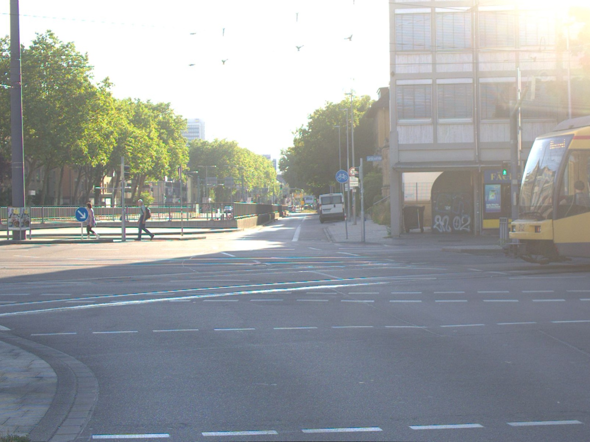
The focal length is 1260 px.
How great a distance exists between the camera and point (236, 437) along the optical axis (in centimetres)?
816

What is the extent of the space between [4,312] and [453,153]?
3928 cm

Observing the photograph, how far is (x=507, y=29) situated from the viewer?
5459cm

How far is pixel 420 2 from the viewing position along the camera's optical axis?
181 feet

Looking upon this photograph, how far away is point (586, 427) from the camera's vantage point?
8.57m

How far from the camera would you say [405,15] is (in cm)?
5513

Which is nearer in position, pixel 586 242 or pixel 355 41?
pixel 586 242

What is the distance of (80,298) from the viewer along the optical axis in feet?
66.0

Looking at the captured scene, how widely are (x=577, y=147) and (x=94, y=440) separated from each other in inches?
766

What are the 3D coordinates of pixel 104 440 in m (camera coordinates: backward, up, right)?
(-8.04, -1.38, -1.21)

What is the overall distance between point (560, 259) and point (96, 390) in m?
18.1

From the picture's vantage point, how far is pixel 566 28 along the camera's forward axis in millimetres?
54332

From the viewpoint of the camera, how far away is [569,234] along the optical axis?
84.9ft

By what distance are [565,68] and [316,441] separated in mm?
48418

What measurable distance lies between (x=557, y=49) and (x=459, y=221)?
9150 millimetres

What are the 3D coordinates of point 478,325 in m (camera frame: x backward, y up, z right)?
(-15.58, -1.28, 2.26)

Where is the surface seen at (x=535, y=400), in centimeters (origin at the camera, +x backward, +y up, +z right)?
(-968, -137, 185)

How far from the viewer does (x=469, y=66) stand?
54.8m

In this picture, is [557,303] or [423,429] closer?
[423,429]

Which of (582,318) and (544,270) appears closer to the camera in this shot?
(582,318)

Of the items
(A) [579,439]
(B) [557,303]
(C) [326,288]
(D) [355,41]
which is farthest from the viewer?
(D) [355,41]

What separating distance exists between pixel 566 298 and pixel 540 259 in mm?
7713

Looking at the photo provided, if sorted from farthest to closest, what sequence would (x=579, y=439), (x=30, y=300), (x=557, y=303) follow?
(x=30, y=300) > (x=557, y=303) > (x=579, y=439)
